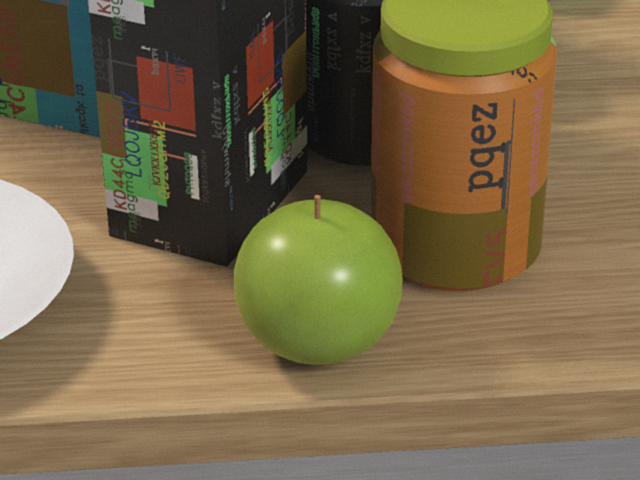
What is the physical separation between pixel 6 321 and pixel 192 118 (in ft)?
0.383

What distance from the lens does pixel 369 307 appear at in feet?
2.341

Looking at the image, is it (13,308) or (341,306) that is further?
(13,308)

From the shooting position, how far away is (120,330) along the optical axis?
0.766m

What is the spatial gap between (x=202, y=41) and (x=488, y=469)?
3.097 feet

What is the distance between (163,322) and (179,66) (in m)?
0.111

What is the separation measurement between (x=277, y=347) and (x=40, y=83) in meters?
0.241

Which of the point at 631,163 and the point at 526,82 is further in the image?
the point at 631,163

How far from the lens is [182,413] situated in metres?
0.723

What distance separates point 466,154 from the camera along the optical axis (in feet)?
2.430

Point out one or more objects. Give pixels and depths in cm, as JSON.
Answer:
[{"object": "jar", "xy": [462, 136], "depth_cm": 73.6}]

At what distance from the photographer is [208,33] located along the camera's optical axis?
73.7cm

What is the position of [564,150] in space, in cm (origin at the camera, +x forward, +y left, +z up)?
(88.4, -12.1, 4.4)

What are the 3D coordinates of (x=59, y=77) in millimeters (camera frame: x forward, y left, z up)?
(885, 129, 81)

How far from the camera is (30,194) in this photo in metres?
0.813

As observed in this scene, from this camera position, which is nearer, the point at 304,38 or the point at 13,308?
the point at 13,308

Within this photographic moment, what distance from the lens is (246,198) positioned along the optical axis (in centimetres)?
80.5

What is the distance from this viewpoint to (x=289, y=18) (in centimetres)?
80.3
